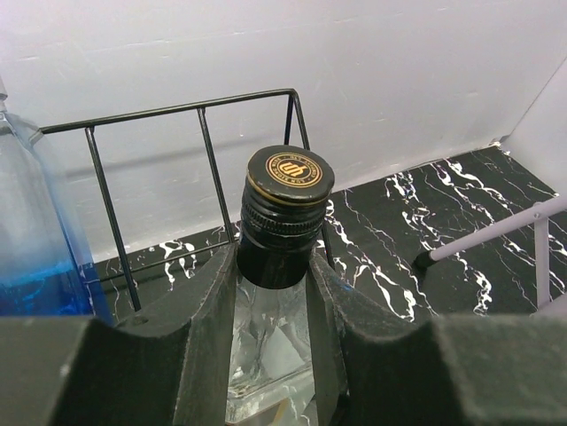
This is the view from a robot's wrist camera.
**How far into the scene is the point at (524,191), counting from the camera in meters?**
0.555

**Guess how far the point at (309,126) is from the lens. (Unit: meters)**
0.419

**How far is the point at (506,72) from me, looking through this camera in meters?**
0.510

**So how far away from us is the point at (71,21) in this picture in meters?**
0.248

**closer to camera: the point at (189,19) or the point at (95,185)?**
point at (189,19)

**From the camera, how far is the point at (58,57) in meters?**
0.259

